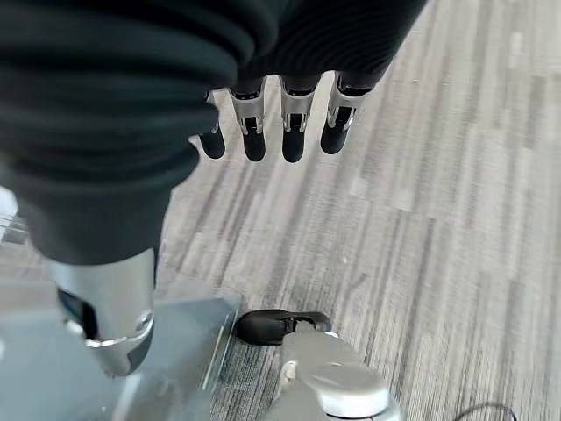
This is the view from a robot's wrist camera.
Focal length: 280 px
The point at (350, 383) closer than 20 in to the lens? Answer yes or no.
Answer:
yes
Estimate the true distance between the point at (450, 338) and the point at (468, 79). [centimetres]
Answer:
approx. 60.1 cm
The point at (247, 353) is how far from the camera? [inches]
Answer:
approx. 21.6 in
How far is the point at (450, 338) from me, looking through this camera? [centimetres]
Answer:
approx. 53.9 cm
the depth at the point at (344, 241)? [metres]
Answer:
approx. 0.592 m
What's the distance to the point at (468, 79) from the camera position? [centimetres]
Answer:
approx. 67.1 cm
